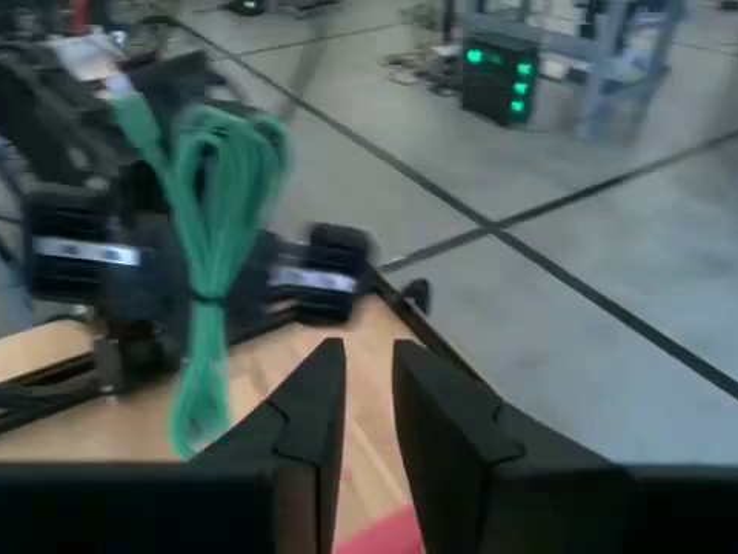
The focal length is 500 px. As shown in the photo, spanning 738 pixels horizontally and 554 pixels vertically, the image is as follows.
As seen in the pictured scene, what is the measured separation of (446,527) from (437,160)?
122.60 inches

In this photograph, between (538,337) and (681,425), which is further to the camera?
(538,337)

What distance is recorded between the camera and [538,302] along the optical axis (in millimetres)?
2069

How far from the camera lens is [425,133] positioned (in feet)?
11.19

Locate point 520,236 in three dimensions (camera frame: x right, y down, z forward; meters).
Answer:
(0.714, -0.195, 2.444)

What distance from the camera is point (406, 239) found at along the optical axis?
96.06 inches

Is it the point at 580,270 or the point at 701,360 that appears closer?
the point at 701,360

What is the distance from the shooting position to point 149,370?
65.5cm

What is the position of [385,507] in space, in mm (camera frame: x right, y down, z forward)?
(16, 248, 541)

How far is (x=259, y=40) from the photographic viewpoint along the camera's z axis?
17.006ft

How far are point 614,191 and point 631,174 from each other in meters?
0.25

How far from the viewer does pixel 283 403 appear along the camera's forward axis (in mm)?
73

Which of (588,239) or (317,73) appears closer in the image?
(588,239)

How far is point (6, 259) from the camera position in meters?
1.74

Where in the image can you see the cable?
[209, 231]

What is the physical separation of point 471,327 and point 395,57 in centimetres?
349.5

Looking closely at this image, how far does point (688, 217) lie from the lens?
8.338 feet

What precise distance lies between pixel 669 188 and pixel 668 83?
1.72m
